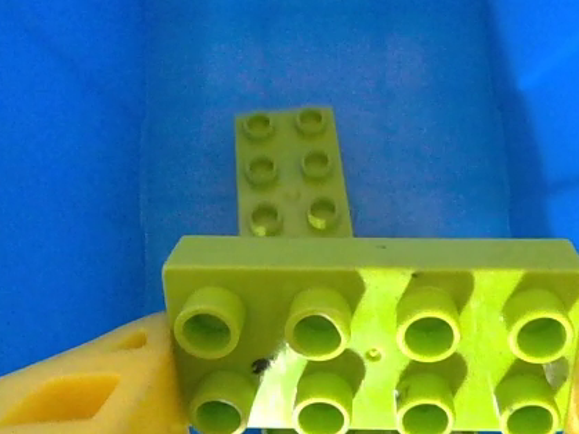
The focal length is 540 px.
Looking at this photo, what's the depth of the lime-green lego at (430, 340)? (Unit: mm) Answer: 81 mm
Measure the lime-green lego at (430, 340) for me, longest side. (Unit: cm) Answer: 6 cm
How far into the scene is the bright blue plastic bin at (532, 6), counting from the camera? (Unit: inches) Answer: 7 in
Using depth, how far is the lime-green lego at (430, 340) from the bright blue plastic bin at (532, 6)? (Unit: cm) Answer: 13 cm
